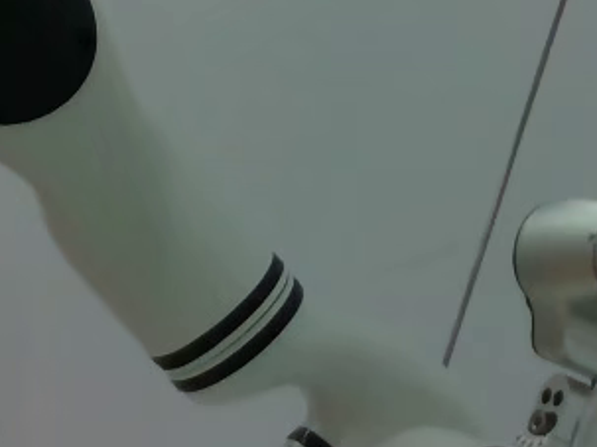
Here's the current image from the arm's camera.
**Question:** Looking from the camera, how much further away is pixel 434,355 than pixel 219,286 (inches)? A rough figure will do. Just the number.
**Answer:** 11

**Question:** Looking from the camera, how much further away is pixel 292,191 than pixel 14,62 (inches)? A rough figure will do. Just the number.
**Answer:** 13

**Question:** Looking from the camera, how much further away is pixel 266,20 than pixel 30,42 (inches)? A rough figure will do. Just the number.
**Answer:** 13

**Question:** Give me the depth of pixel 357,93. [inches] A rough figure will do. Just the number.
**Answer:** 28

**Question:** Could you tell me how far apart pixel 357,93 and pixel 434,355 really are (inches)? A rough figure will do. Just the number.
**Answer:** 6

